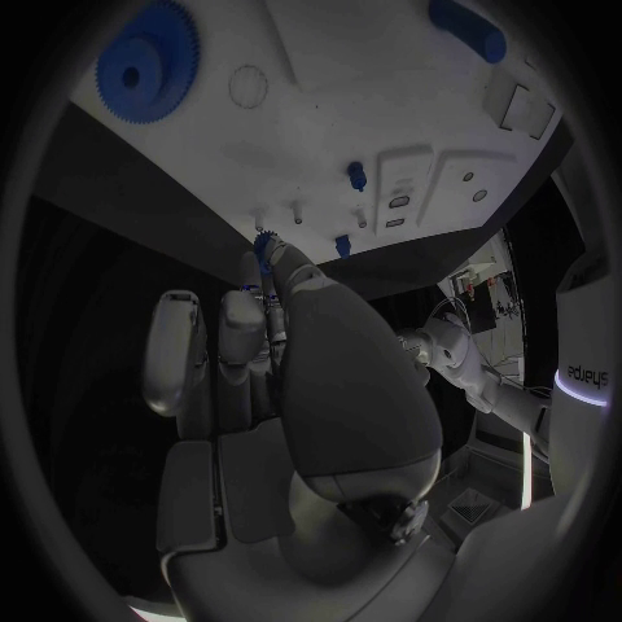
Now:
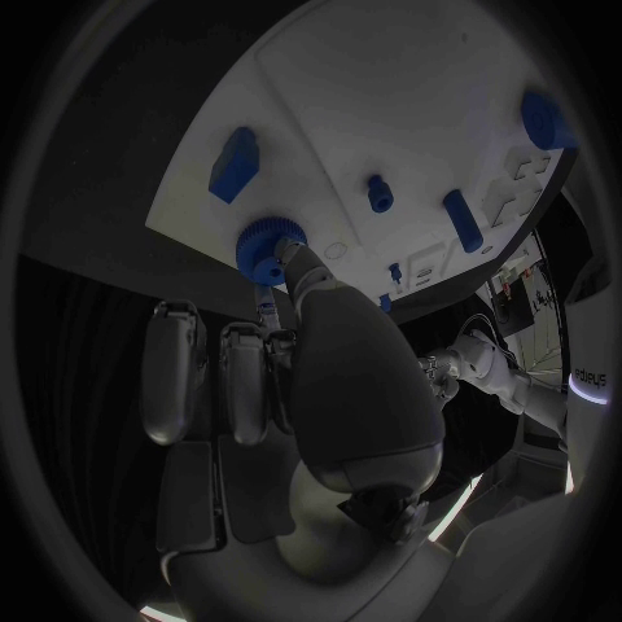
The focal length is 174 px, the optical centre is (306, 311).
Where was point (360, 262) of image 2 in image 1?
[299, 136]
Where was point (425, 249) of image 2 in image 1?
[403, 149]
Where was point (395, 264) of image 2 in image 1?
[357, 165]
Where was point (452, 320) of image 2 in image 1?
[415, 312]
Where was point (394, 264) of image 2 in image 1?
[355, 164]
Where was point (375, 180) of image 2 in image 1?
moved
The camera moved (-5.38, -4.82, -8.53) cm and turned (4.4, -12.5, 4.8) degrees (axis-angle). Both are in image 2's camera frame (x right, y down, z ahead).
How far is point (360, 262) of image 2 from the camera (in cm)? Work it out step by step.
Same point in image 1: (299, 136)
Lens distortion: too large to triangulate
Depth by eye ≈ 19.4 cm
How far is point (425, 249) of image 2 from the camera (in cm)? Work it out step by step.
Same point in image 1: (403, 149)
Lens distortion: too large to triangulate
Depth by eye ≈ 18.4 cm
